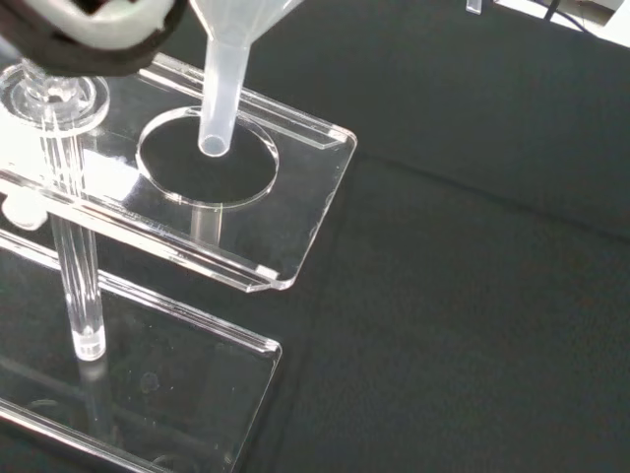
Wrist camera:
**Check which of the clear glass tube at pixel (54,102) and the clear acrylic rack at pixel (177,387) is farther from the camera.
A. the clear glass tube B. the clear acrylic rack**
B.

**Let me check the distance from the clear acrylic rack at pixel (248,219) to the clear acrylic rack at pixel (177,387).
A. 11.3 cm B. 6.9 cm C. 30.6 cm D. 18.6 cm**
D.

